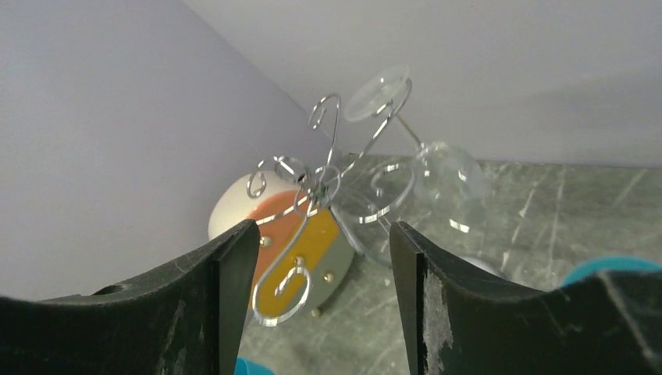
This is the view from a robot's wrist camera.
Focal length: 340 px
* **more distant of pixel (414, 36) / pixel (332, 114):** pixel (332, 114)
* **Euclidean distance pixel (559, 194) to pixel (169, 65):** 0.734 m
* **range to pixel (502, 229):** 0.520 m
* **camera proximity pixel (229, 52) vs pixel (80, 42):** pixel (80, 42)
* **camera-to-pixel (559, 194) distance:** 0.491 m
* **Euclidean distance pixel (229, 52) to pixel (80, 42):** 0.267 m
